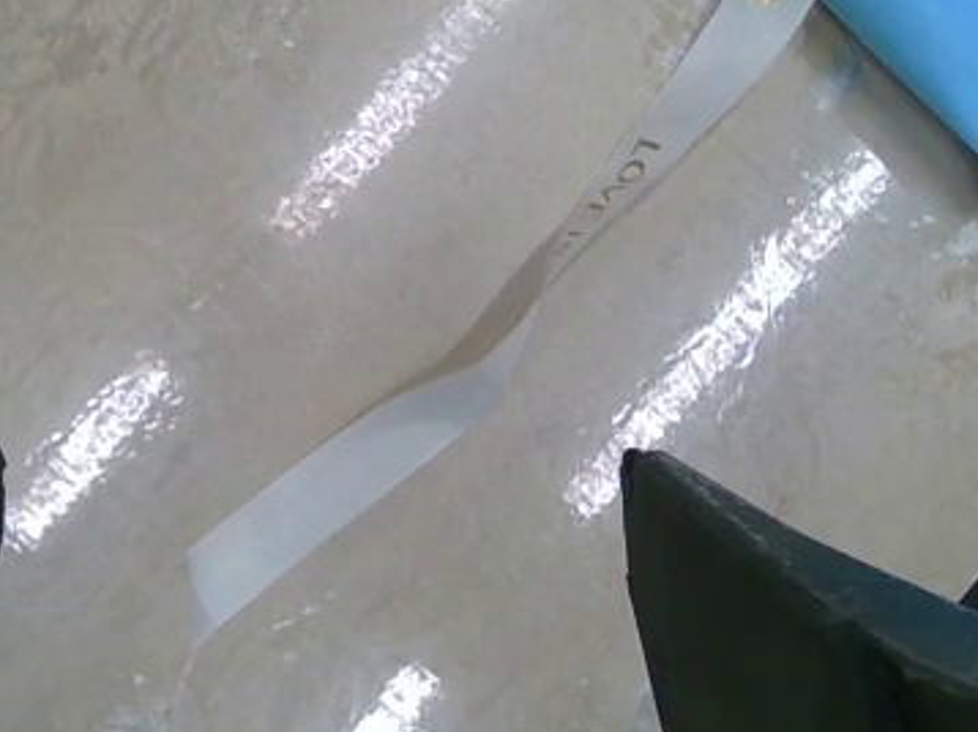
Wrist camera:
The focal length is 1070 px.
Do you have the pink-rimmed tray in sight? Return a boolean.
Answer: false
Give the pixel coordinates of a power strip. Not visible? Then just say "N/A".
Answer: N/A
